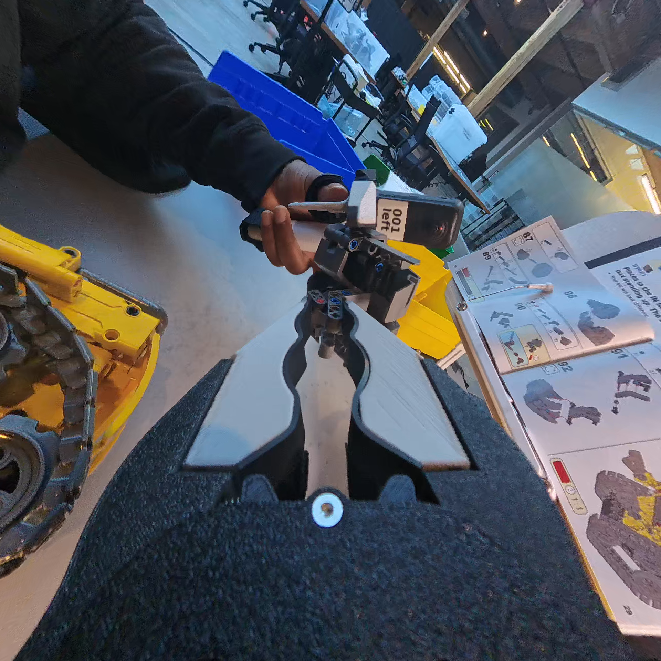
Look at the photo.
> How far from the camera would you say pixel 438,434 is? Tell me briefly.
7.0 centimeters, roughly.
> Where along the depth axis is pixel 138,306, counting from the camera? Tell me briefly.
14.1 centimeters.
> Estimate how far from the lens pixel 544,72 is. Tell me briefly.
Approximately 499.4 centimeters.
> Which object, pixel 36,308 or pixel 146,170, has more distance to the camera? Answer in a sentence.
The more distant is pixel 146,170.
